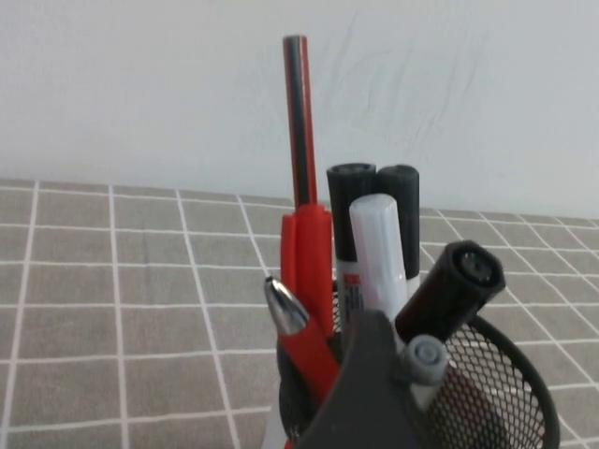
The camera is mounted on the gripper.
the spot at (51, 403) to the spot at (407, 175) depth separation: 7.7 cm.
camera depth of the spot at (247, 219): 44.8 cm.
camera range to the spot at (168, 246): 39.3 cm.
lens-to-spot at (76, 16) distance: 37.1 cm.
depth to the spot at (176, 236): 40.6 cm.
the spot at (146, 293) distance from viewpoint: 34.6 cm.
